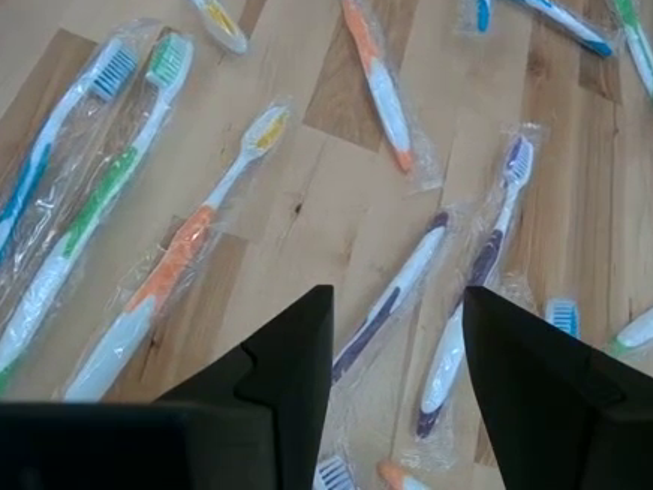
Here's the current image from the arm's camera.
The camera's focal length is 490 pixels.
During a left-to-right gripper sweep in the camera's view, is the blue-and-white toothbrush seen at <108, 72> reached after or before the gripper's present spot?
before

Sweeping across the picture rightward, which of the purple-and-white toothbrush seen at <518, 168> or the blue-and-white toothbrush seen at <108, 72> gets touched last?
the purple-and-white toothbrush

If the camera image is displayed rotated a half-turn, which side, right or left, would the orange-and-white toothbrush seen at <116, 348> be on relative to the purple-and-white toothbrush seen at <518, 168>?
right

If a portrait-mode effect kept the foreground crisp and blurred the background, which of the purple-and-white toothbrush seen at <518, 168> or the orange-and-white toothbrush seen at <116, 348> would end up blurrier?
the purple-and-white toothbrush

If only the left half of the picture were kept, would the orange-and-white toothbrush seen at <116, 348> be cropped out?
no

